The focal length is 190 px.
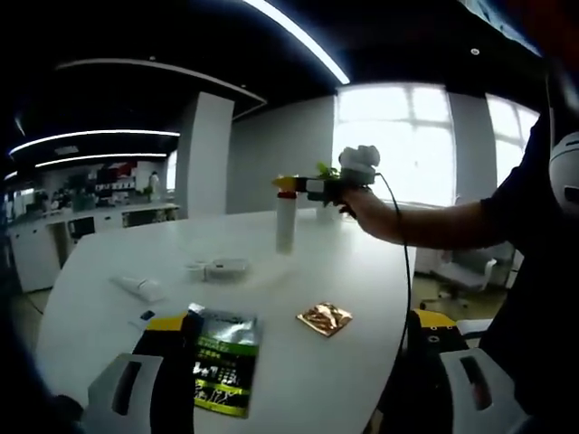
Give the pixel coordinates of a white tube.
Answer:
(136, 287)

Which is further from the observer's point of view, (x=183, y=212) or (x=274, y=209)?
(x=274, y=209)

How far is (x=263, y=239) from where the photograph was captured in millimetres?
699

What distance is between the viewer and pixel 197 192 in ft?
8.448

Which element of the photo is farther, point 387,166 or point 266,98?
point 266,98

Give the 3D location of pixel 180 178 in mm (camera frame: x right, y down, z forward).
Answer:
(-1872, -784, 2560)

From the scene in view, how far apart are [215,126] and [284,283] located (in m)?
3.094

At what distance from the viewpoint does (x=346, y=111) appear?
2.342 metres

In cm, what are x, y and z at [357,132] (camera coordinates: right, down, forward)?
(81.7, -131.4, 231.8)

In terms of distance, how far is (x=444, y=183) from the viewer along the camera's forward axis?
5.911 feet

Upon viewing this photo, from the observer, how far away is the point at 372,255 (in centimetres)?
56.4

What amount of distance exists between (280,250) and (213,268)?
13.6 cm

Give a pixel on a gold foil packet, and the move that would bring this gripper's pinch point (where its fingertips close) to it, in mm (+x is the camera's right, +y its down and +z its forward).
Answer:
(326, 318), offset (42, 80, 128)

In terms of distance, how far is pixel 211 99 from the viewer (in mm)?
2347

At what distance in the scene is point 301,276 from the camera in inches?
15.81

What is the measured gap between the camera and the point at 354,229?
1.002 m

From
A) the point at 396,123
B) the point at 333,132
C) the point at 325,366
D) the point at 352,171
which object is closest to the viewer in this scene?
the point at 325,366

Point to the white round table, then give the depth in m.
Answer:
[362,271], 0.436 m

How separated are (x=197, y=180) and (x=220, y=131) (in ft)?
2.939

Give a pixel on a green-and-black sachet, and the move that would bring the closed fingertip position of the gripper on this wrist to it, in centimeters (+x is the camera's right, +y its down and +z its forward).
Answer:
(222, 362), offset (-7.8, 9.1, 2.9)

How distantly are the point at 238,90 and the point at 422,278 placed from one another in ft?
12.331

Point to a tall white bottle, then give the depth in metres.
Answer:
(286,226), 0.365 metres
